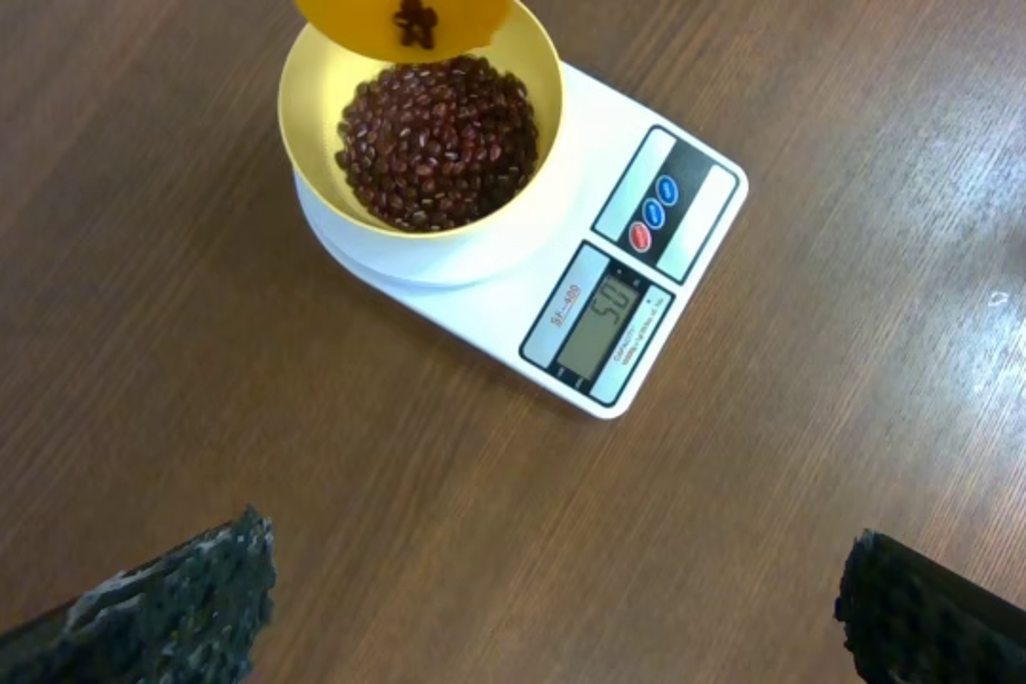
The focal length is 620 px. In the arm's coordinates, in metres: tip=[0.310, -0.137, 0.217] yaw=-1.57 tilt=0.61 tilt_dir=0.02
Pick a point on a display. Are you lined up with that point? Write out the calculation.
Display: pixel (614, 301)
Going straight down, the gripper lands at: (570, 474)
Gap right in the picture ≈ 0.021 m
Gap up in the picture ≈ 0.088 m
Picture right, in the arm's axes = (cos(yaw), sin(yaw)) = (cos(-1.57), sin(-1.57)) = (0.001, -1.000)
Picture up, in the arm's axes = (-sin(yaw), cos(yaw)) = (1.000, 0.001)
Move = gap right × picture right + gap up × picture up = 0.021 × (0.001, -1.000) + 0.088 × (1.000, 0.001) = (0.088, -0.021) m
Target = tip + move = (0.310, -0.137) + (0.088, -0.021) = (0.398, -0.158) m
Length of the move = √(0.088² + (-0.021)²) = 0.090 m
Lined up (within 0.02 m)? 0.090 ≥ 0.02, so no
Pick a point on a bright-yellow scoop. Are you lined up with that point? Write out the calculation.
Bright-yellow scoop: pixel (466, 37)
Going straight down, the gripper lands at: (570, 474)
Gap right in the picture ≈ -0.036 m
Gap up in the picture ≈ 0.152 m
Picture right, in the arm's axes = (cos(yaw), sin(yaw)) = (cos(-1.57), sin(-1.57)) = (0.001, -1.000)
Picture up, in the arm's axes = (-sin(yaw), cos(yaw)) = (1.000, 0.001)
Move = gap right × picture right + gap up × picture up = -0.036 × (0.001, -1.000) + 0.152 × (1.000, 0.001) = (0.152, 0.036) m
Target = tip + move = (0.310, -0.137) + (0.152, 0.036) = (0.462, -0.101) m
Length of the move = √(0.152² + 0.036²) = 0.156 m
Lined up (within 0.02 m)? 0.156 ≥ 0.02, so no
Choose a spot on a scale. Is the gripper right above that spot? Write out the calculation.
Scale: pixel (559, 293)
Going straight down, the gripper lands at: (570, 474)
Gap right in the picture ≈ -0.006 m
Gap up in the picture ≈ 0.090 m
Picture right, in the arm's axes = (cos(yaw), sin(yaw)) = (cos(-1.57), sin(-1.57)) = (0.001, -1.000)
Picture up, in the arm's axes = (-sin(yaw), cos(yaw)) = (1.000, 0.001)
Move = gap right × picture right + gap up × picture up = -0.006 × (0.001, -1.000) + 0.090 × (1.000, 0.001) = (0.090, 0.006) m
Target = tip + move = (0.310, -0.137) + (0.090, 0.006) = (0.400, -0.131) m
Length of the move = √(0.090² + 0.006²) = 0.090 m
Lined up (within 0.02 m)? 0.090 ≥ 0.02, so no
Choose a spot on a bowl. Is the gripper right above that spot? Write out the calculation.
Bowl: pixel (327, 69)
Going straight down, the gripper lands at: (570, 474)
Gap right in the picture ≈ -0.111 m
Gap up in the picture ≈ 0.182 m
Picture right, in the arm's axes = (cos(yaw), sin(yaw)) = (cos(-1.57), sin(-1.57)) = (0.001, -1.000)
Picture up, in the arm's axes = (-sin(yaw), cos(yaw)) = (1.000, 0.001)
Move = gap right × picture right + gap up × picture up = -0.111 × (0.001, -1.000) + 0.182 × (1.000, 0.001) = (0.182, 0.111) m
Target = tip + move = (0.310, -0.137) + (0.182, 0.111) = (0.492, -0.026) m
Length of the move = √(0.182² + 0.111²) = 0.213 m
Lined up (within 0.02 m)? 0.213 ≥ 0.02, so no
